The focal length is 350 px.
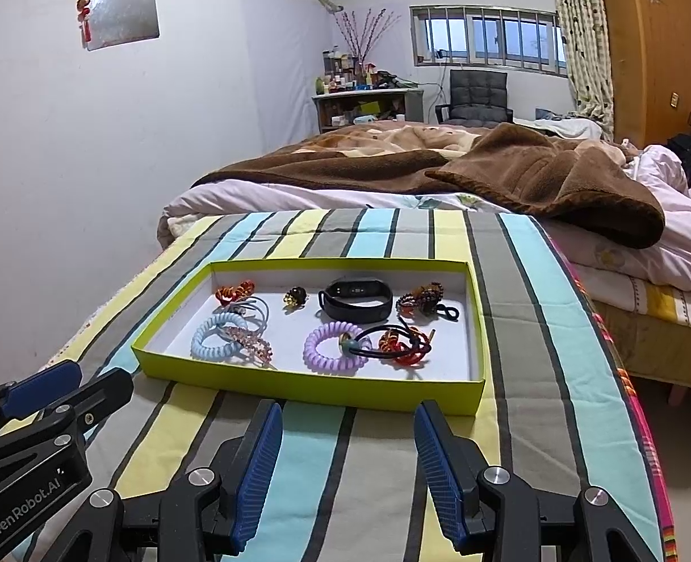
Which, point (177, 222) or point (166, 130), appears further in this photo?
point (166, 130)

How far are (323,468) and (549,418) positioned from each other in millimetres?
153

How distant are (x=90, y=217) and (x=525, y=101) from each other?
2778 mm

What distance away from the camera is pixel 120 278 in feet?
4.184

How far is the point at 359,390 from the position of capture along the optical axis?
213 millimetres

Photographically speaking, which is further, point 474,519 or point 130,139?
point 130,139

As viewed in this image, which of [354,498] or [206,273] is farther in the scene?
[206,273]

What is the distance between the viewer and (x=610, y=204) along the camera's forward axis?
45.9 cm

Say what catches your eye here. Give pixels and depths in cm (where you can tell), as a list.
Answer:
- lime-green shallow tray (292,387): 22.5 cm
- purple spiral hair tie (331,347)
- blue spiral hair tie (215,341)
- black wristband (357,300)

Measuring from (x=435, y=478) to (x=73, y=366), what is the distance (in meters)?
0.200

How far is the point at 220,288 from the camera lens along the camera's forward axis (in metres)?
0.347

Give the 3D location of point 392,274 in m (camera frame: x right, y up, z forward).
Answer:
(0.045, 0.006, 0.335)

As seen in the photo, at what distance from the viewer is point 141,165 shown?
1.284 m

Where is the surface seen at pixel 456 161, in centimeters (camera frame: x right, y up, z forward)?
(26.8, 29.6, 79.2)

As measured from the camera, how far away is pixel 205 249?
491mm

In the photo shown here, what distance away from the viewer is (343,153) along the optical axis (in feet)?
3.183

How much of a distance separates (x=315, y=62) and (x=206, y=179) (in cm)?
207.7

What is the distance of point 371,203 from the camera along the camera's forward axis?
682mm
